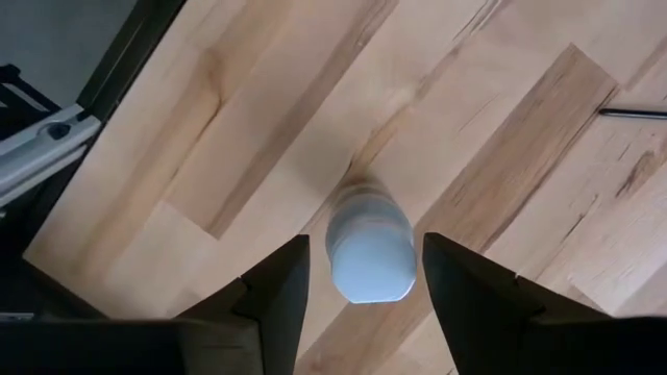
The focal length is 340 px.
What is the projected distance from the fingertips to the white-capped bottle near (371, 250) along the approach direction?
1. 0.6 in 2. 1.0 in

1

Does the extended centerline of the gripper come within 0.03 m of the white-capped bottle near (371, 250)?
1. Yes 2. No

1

